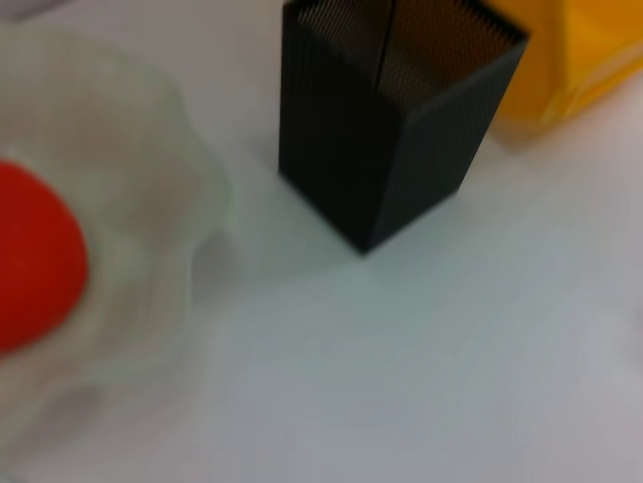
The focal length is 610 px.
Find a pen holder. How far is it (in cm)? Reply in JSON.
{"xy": [401, 121], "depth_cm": 22.3}
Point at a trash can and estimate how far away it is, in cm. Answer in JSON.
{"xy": [589, 51], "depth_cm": 30.8}
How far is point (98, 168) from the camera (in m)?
0.315
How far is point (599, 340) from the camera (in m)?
0.292
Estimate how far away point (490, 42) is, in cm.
25.4
